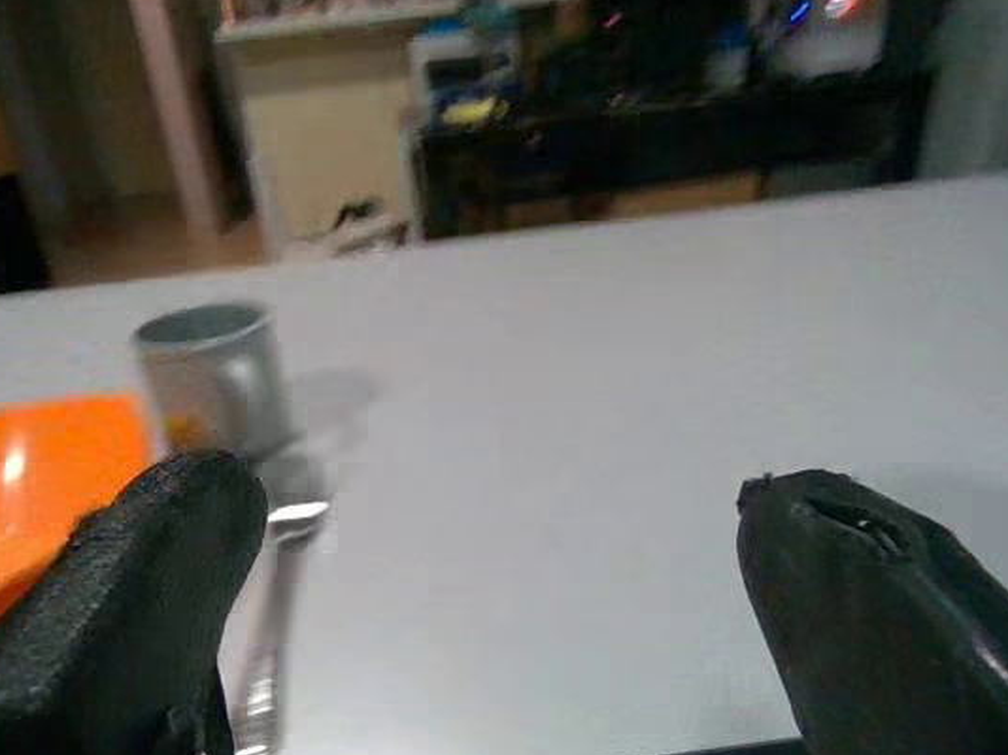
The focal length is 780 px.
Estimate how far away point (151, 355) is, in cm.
40.1
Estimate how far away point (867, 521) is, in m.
0.078
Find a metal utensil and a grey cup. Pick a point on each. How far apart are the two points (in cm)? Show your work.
Metal utensil: pixel (291, 478), depth ≈ 43.0 cm
Grey cup: pixel (208, 357), depth ≈ 40.6 cm
Offset in the image plane ≈ 7.6 cm
Depth offset = 43.0 - 40.6 = 2.4 cm
Straight-line distance = sqrt(offset in the image plane^2 + depth offset^2) = sqrt(7.6^2 + 2.4^2) = 8.0 cm
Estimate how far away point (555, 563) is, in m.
0.342
